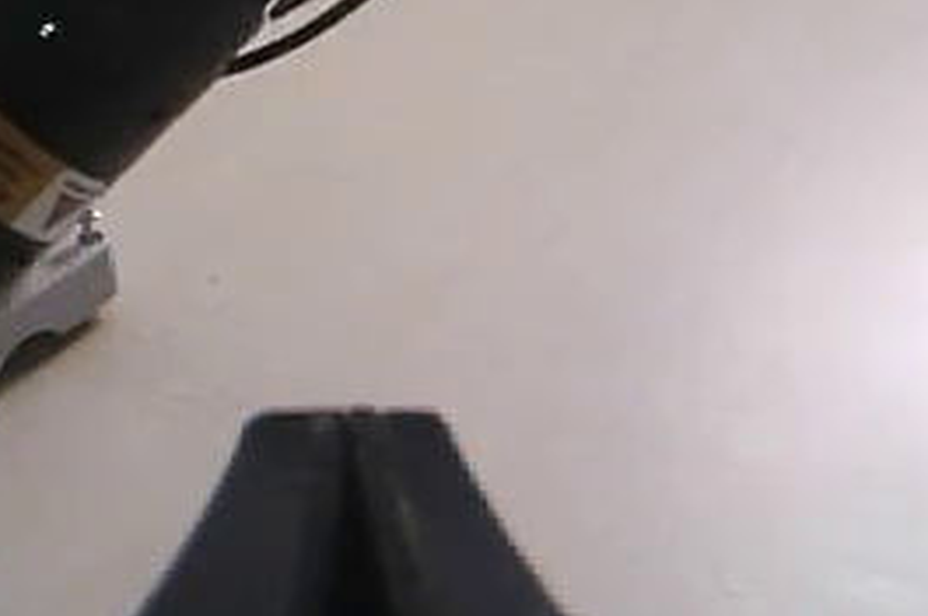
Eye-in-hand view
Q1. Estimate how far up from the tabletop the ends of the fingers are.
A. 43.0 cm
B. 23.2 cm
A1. B

